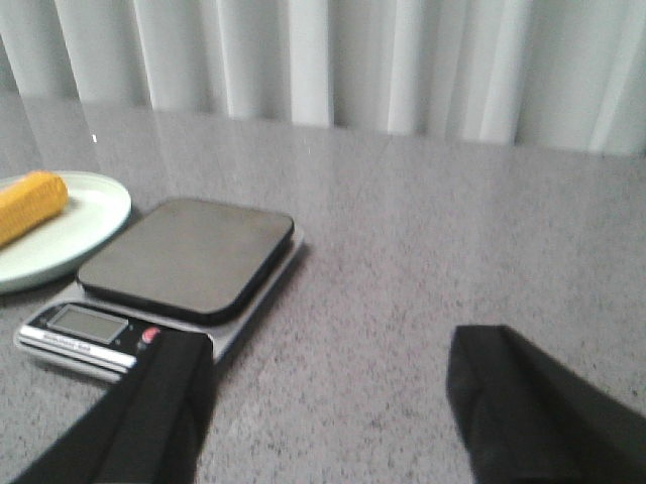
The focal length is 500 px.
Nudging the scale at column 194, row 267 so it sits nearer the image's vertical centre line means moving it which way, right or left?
Right
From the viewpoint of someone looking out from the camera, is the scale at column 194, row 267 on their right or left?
Left
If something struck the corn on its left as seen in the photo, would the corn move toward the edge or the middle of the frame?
The middle
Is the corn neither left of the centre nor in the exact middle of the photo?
No
